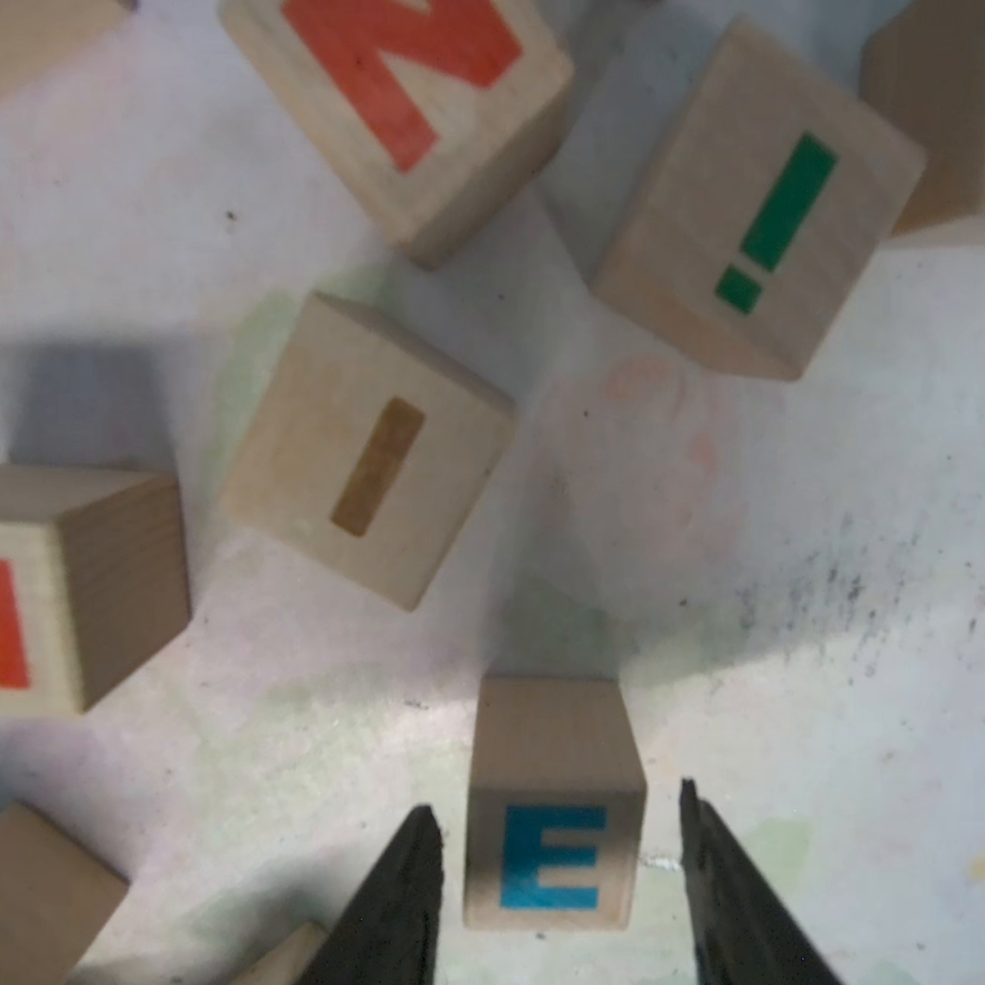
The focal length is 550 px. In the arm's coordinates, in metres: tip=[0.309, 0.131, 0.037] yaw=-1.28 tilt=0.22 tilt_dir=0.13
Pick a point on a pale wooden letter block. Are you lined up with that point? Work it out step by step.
Pale wooden letter block: pixel (6, 918)
Spot straight below the gripper: (572, 823)
Error right in the picture: about -0.105 m
Error up in the picture: about -0.023 m
Picture right, in the arm's axes = (cos(yaw), sin(yaw)) = (cos(-1.28), sin(-1.28)) = (0.287, -0.958)
Picture up, in the arm's axes = (-sin(yaw), cos(yaw)) = (0.958, 0.287)
Move = error right * picture right + error up * picture up = -0.105 * (0.287, -0.958) + (-0.023) * (0.958, 0.287) = (-0.052, 0.094) m
Goal = tip + move = (0.309, 0.131) + (-0.052, 0.094) = (0.257, 0.225) m
Length of the move = sqrt((-0.052)^2 + 0.094^2) = 0.107 m
Lined up (within 0.02 m)? 0.107 >= 0.02, so no
